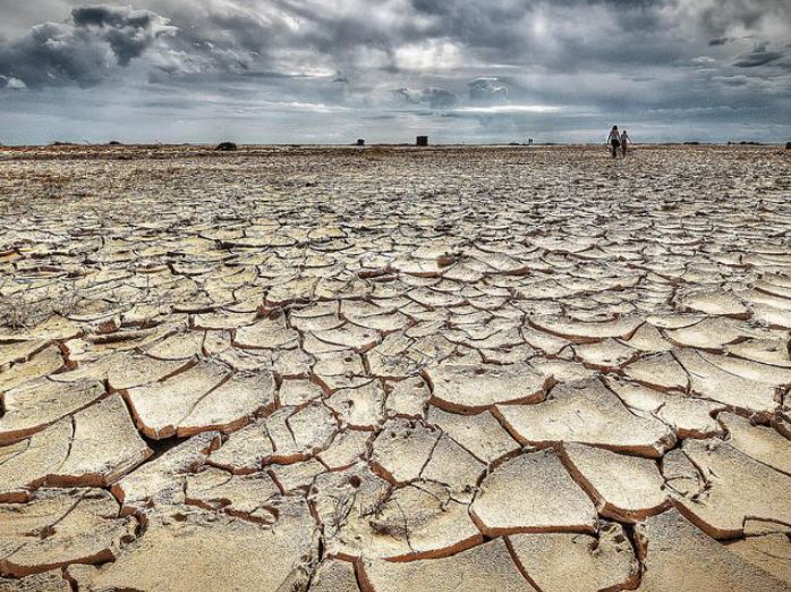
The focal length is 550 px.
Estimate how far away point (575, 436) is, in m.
1.04
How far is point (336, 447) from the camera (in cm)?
103.2
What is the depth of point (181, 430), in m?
1.09
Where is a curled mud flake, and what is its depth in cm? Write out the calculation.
Position in the image: (586, 421)
Edge pixels: (498, 407), (674, 437)
Size in pixels = sqrt((674 - 498)^2 + (437 - 407)^2) = 179 px
Physical size ≈ 35.0 cm
Depth = focal length * physical size / size in pixels = 550 * 35.0 / 179 = 107.5 cm
